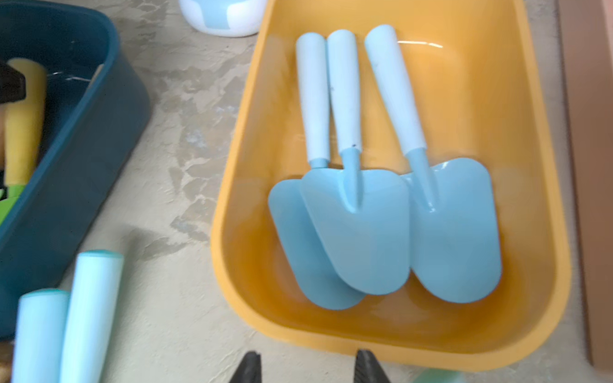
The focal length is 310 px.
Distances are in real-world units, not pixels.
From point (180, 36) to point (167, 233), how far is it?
196 mm

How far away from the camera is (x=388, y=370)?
182 mm

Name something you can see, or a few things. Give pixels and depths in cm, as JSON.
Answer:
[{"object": "yellow plastic tub", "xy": [523, 141], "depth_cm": 17.2}]

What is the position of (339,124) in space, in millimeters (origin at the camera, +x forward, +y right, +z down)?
(231, 25, -46)

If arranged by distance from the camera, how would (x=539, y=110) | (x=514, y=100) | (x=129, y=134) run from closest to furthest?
(x=539, y=110) < (x=514, y=100) < (x=129, y=134)

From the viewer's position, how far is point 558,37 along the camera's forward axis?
10.40 inches

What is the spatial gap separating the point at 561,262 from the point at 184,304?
214 mm

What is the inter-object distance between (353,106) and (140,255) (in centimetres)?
18.9

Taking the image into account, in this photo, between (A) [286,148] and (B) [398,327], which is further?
(A) [286,148]

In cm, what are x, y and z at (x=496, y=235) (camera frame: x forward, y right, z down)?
(17.9, 11.0, 2.4)

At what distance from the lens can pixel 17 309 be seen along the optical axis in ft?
0.64

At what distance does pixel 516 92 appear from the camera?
18.4cm

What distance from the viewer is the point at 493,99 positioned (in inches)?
8.29

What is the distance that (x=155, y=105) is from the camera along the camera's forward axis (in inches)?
11.14

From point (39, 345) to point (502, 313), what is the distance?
0.26 meters

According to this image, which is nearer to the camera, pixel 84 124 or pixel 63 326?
pixel 63 326

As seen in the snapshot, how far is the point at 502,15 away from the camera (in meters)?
0.21

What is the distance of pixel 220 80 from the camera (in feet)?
0.94
